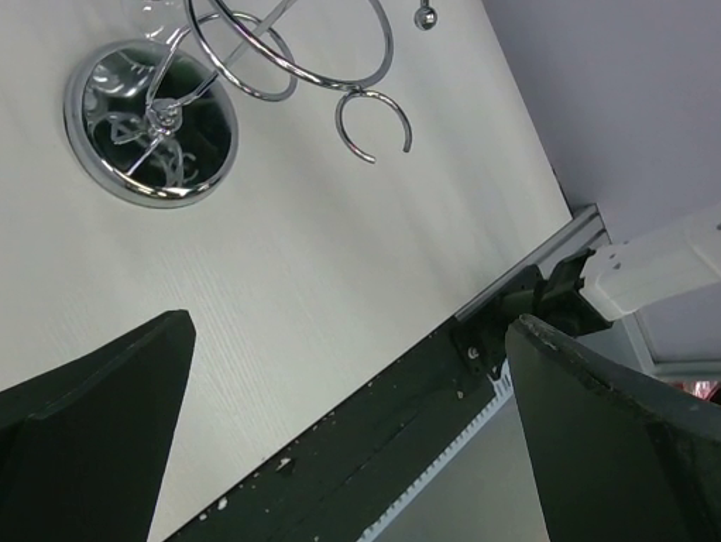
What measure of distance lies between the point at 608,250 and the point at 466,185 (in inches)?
8.18

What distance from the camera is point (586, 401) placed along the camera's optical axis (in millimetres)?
101

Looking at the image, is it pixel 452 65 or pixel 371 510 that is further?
pixel 452 65

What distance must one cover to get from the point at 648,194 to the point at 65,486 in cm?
89.7

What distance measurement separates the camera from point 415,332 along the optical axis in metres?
0.618

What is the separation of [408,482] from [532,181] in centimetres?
46.5

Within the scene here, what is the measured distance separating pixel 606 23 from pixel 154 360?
82.8cm

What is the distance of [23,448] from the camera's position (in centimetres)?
7.3

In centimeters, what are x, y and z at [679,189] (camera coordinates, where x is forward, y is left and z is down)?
(79.6, -45.7, -11.7)

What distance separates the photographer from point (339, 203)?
1.912 feet

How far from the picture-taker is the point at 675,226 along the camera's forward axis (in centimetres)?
50.3

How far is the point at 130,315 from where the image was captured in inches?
17.16

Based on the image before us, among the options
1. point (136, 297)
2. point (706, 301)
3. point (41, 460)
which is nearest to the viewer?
point (41, 460)

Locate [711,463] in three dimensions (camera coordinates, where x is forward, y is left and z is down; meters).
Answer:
(0.067, -0.042, 0.023)

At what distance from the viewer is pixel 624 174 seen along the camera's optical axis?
0.839 m

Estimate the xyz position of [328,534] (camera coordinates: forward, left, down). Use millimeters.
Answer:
(505, 30, 240)

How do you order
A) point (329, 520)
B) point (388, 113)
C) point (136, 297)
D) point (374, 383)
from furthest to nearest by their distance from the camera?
point (388, 113)
point (374, 383)
point (329, 520)
point (136, 297)

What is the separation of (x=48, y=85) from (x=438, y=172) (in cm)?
43.3

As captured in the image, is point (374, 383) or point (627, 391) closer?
point (627, 391)

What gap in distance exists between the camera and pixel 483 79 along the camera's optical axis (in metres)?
0.776

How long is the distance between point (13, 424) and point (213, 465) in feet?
1.357

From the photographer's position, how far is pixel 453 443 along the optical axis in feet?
2.030

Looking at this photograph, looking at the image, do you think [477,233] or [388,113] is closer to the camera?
[388,113]
